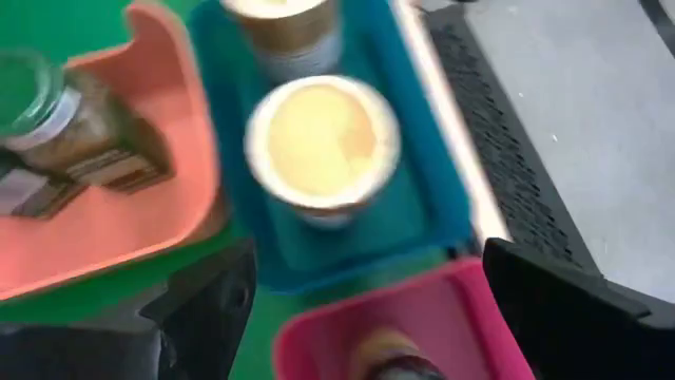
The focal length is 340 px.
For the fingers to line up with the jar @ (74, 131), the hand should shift 13.9 cm left.
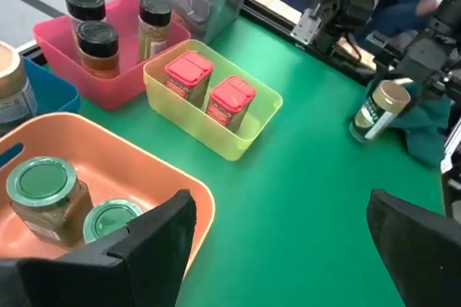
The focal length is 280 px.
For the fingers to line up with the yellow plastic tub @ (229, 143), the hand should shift 4.8 cm left.
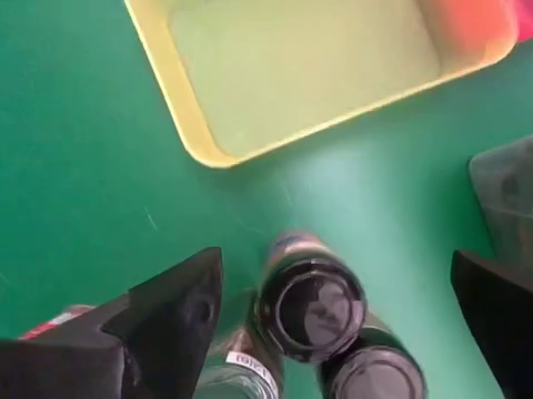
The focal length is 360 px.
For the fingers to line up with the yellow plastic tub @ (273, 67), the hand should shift 3.4 cm left.
